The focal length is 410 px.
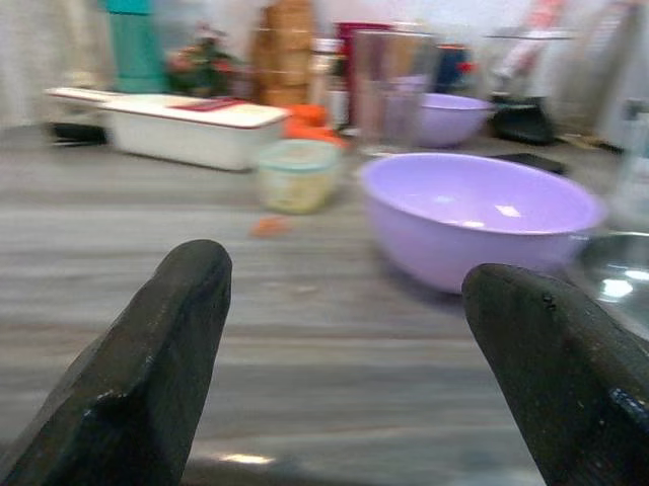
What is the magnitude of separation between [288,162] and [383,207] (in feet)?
0.43

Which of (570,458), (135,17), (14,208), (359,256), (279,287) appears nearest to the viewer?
(570,458)

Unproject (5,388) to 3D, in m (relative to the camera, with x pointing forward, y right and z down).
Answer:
(0.176, -0.138, 0.063)

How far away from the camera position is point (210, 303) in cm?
8.3

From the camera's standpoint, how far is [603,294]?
0.25 meters

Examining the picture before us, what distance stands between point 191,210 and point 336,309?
0.18 metres

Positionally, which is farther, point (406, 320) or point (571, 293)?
point (406, 320)

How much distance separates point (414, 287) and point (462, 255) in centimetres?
5.3

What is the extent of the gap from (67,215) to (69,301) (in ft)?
0.43

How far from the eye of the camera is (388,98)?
1.321 feet

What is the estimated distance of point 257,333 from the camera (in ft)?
0.71

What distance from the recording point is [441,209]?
30.7cm

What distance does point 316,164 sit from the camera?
0.34 metres

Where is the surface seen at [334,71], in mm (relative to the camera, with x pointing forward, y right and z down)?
(630, 10, -262)

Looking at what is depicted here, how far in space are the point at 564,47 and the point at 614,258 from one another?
537 mm

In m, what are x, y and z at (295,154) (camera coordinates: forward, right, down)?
(0.362, -0.028, -0.077)

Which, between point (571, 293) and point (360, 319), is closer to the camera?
point (571, 293)

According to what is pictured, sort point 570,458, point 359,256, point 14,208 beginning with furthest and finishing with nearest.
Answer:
point 14,208, point 359,256, point 570,458

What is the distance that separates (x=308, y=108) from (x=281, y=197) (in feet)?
1.08

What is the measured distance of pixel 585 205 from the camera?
248 millimetres

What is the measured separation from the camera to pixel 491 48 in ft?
2.25

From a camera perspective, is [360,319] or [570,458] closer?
[570,458]

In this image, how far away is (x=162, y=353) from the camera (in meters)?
0.06
